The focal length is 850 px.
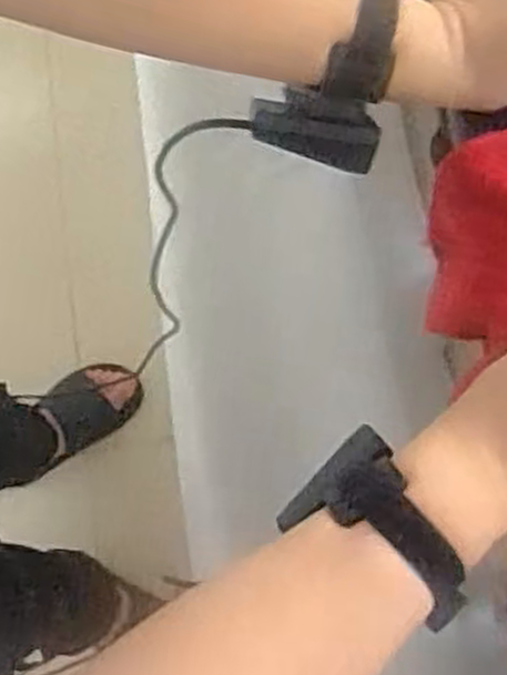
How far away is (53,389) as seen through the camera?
5.227 feet

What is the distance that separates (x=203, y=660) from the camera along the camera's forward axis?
34.2cm

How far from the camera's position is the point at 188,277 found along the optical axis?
162.3 cm

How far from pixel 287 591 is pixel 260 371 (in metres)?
1.246

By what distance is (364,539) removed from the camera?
37.6cm

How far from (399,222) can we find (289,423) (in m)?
0.423

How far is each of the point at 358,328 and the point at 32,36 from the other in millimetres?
733

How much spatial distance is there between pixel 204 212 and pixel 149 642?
4.247 feet

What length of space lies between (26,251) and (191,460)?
0.478 meters

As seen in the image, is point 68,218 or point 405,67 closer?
point 405,67

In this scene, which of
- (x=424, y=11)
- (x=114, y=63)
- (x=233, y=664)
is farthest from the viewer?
(x=114, y=63)

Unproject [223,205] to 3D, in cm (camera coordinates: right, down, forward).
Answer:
(-5.1, -24.1, 158.7)

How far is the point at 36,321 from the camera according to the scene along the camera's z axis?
160.2 centimetres

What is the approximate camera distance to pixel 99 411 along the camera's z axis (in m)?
1.591

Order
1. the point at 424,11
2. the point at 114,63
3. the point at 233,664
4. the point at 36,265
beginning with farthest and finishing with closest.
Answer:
1. the point at 36,265
2. the point at 114,63
3. the point at 424,11
4. the point at 233,664

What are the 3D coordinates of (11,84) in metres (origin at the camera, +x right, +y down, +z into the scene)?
(-0.396, -0.419, 1.489)

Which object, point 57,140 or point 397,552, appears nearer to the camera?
point 397,552

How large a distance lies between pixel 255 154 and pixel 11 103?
41.4 cm

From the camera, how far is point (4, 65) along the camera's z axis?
1470 mm

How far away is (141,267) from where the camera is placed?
1.556m

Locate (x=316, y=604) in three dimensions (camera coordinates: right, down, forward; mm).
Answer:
(27, 113, 356)

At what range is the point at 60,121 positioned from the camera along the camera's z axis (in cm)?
150.6

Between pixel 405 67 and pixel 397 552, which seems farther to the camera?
pixel 405 67
